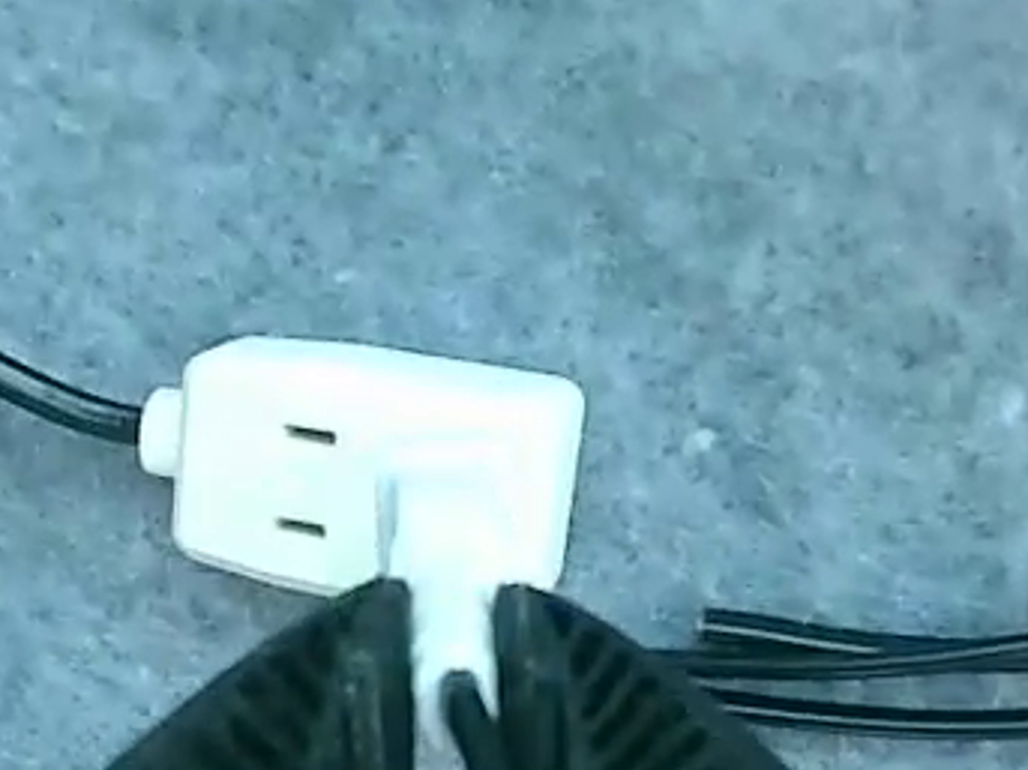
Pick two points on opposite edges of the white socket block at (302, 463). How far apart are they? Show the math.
Actual size ≈ 5.8 cm
Edges: (139, 440), (572, 502)
Size in pixels = sqrt((572 - 139)^2 + (502 - 440)^2) = 437 px
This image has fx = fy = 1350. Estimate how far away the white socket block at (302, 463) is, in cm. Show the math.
Depth = focal length * actual size / size in pixels = 1350 * 5.8 / 437 = 17.9 cm
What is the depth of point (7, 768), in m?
0.204
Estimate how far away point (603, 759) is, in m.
0.103
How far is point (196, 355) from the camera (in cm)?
18.7
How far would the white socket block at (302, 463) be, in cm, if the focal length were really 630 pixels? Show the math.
Depth = focal length * actual size / size in pixels = 630 * 5.8 / 437 = 8.4 cm
